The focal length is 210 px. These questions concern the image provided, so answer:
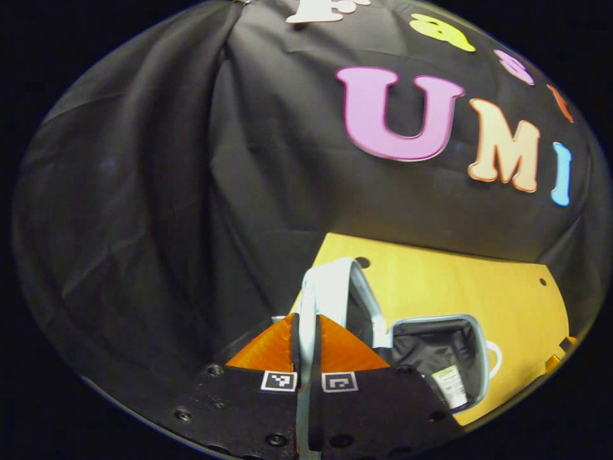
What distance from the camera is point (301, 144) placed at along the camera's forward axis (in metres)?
0.54

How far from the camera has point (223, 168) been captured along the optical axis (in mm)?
633

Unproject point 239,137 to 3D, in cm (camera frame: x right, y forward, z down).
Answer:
(-21.4, 56.8, -33.5)

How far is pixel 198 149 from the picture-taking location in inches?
21.83

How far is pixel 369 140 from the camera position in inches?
18.99

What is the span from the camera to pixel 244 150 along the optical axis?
590mm

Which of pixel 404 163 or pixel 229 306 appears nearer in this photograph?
pixel 404 163

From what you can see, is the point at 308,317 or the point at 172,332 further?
the point at 172,332

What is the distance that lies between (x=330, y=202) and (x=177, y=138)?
54.2 centimetres

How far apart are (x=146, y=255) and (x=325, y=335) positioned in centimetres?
57.1

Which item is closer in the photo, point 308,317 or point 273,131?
point 308,317

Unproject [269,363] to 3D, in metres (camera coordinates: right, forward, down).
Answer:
(-0.018, 0.078, 0.073)

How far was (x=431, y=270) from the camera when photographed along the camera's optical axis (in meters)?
0.58

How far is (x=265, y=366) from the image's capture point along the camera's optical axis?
75 mm

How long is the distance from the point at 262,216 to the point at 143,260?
0.44m

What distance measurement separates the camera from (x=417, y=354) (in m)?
0.33

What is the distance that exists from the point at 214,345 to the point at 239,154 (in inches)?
32.91
